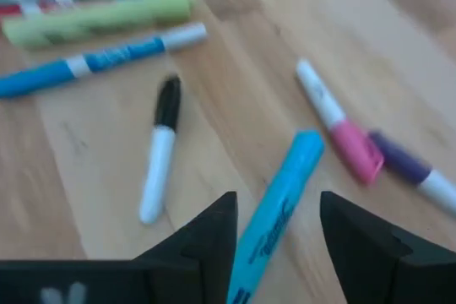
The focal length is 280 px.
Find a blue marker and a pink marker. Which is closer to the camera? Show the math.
Blue marker: pixel (257, 241), depth ≈ 12.4 cm
Pink marker: pixel (359, 152), depth ≈ 15.0 cm
Comparison: 12.4 < 15.0
Closer to the camera: blue marker
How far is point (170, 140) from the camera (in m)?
0.151
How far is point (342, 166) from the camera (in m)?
0.158
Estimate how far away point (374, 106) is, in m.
0.176
